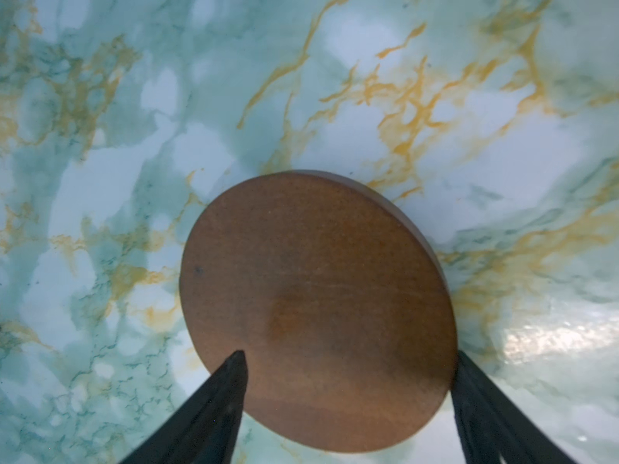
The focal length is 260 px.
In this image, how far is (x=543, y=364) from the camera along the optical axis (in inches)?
3.13

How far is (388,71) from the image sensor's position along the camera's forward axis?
7.4cm

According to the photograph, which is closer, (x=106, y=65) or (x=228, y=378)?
(x=228, y=378)

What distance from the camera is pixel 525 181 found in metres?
0.07

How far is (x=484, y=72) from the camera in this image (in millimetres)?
65

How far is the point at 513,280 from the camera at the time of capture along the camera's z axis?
0.08 metres

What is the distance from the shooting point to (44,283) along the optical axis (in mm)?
182

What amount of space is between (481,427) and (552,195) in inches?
2.58

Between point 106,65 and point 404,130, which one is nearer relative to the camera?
point 404,130

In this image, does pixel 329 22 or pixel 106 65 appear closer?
pixel 329 22

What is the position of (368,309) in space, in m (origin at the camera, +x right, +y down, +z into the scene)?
(0.020, 0.024, 0.085)

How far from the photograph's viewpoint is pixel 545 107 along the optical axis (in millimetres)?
61

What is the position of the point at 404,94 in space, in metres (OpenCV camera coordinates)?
(0.030, -0.040, 0.074)

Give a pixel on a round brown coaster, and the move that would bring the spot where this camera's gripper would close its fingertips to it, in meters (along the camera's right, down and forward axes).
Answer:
(316,306), offset (-0.010, -0.021, -0.004)

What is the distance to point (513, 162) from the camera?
68mm

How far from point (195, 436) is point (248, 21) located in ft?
0.38

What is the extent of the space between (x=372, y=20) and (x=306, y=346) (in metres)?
0.10

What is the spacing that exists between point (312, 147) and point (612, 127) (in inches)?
3.37
